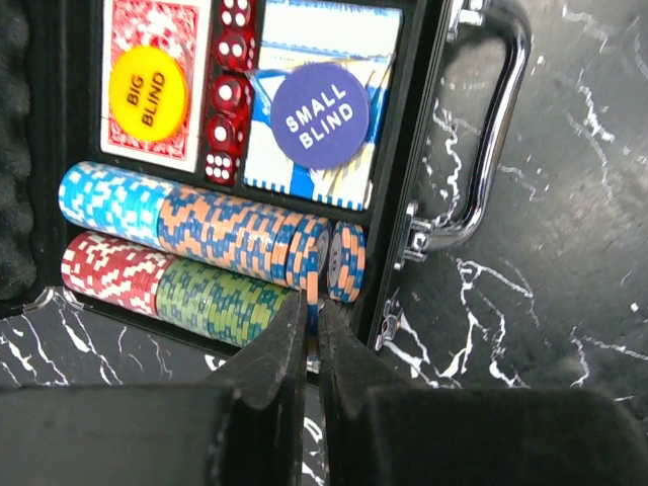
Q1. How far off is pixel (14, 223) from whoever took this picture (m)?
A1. 0.259

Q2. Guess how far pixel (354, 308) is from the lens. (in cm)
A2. 21.3

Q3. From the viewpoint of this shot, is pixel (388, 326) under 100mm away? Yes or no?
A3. no

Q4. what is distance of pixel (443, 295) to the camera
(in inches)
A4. 9.5

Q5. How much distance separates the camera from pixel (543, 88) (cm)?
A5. 20.4

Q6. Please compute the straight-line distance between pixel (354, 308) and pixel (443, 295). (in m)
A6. 0.058

